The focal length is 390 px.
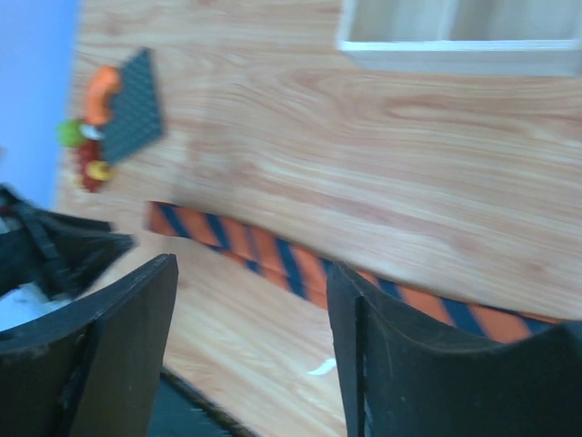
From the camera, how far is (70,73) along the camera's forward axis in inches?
26.73

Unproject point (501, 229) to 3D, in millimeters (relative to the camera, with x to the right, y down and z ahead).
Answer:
(157, 8, 301)

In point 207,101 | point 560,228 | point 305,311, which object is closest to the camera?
point 560,228

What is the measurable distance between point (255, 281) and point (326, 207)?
0.12m

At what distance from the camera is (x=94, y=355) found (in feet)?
0.26

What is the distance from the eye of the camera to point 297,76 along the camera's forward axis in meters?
0.39

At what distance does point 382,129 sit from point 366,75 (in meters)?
0.05

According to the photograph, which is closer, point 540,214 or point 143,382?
point 143,382

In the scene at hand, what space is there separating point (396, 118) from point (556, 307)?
18.5cm

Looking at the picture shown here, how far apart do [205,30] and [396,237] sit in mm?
334

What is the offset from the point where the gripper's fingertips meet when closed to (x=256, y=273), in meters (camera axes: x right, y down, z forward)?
(-0.021, 0.042, 0.272)

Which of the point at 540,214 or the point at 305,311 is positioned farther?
the point at 305,311

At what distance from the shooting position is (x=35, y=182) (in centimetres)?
69.1

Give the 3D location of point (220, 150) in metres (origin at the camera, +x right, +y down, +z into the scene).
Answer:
(-0.083, -0.079, 0.450)

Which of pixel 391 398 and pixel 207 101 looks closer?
pixel 391 398

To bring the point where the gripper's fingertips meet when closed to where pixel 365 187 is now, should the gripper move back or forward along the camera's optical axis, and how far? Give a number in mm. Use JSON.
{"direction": "forward", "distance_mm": 209}

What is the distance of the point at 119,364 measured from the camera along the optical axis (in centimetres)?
9.2

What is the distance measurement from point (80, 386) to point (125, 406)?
28 mm

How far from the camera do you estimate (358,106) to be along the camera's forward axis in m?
0.36

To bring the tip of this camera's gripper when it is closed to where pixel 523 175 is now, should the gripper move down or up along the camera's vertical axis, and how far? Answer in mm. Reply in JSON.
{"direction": "up", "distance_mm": 49}

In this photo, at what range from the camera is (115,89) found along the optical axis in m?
0.54

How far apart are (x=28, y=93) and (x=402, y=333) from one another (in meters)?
0.77

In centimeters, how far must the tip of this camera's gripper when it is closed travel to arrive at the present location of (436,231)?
22.2

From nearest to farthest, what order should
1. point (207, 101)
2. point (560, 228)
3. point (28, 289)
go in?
point (560, 228) → point (28, 289) → point (207, 101)

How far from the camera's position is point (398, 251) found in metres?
0.34

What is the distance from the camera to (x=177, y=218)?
45.7cm

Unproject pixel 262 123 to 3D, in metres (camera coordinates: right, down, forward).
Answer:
(-0.031, -0.102, 0.419)
